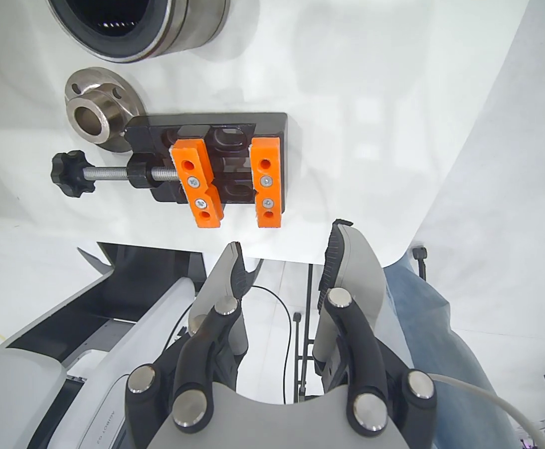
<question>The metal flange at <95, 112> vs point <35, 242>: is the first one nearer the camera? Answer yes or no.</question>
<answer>yes</answer>
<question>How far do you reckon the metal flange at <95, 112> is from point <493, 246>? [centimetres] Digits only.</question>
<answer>120.5</answer>
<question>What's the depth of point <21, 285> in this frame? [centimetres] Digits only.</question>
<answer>142.7</answer>
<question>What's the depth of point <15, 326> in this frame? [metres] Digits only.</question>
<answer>1.761</answer>
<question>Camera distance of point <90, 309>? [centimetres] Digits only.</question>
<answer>56.4</answer>
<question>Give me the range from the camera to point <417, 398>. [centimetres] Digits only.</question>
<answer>5.9</answer>
